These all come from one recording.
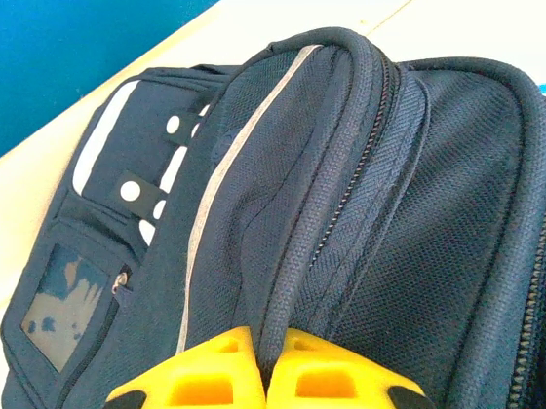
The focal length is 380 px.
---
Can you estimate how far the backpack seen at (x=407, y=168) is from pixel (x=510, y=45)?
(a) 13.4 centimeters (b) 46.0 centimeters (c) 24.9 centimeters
b

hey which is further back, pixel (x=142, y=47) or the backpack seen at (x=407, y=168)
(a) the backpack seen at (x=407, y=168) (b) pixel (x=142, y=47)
b

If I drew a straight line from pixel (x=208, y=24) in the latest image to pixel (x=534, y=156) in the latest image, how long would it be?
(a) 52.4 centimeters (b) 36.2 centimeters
b

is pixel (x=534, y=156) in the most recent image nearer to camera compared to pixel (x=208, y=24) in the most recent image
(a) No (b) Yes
b

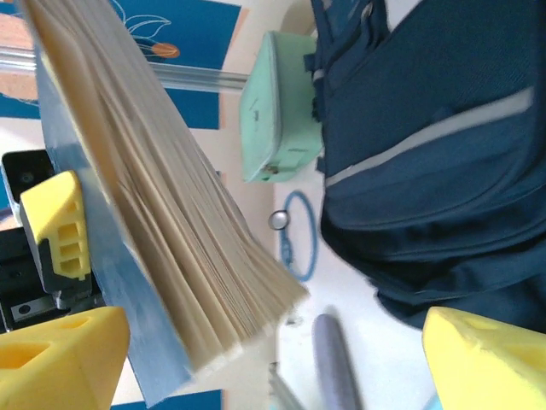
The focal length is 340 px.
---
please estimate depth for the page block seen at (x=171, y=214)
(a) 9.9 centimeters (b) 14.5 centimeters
a

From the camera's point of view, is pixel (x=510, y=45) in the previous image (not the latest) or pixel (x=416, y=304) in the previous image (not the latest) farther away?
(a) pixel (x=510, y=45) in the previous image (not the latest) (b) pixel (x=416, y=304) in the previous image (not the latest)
a

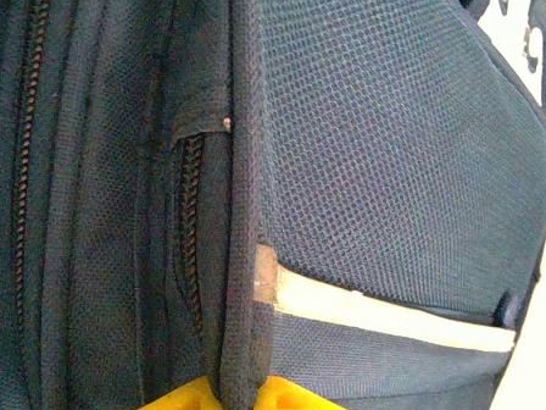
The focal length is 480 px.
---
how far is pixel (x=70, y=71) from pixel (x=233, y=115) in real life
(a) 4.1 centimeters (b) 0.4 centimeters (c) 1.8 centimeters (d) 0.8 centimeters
a

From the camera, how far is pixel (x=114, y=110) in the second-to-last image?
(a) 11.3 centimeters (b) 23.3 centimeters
a

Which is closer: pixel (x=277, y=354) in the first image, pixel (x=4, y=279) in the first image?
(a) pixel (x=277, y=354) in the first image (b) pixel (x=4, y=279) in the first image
a

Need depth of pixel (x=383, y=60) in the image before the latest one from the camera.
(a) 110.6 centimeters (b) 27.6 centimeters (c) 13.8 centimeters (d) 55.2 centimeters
b

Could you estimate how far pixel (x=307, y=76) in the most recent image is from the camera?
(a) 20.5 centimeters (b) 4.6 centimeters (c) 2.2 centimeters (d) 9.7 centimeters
d

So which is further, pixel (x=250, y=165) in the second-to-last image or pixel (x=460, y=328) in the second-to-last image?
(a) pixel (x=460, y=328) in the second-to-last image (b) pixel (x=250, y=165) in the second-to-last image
b

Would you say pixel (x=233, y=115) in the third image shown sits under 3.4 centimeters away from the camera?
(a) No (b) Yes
a

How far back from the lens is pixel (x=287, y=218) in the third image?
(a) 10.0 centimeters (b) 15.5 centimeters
a

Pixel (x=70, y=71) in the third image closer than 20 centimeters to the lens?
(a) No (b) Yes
b

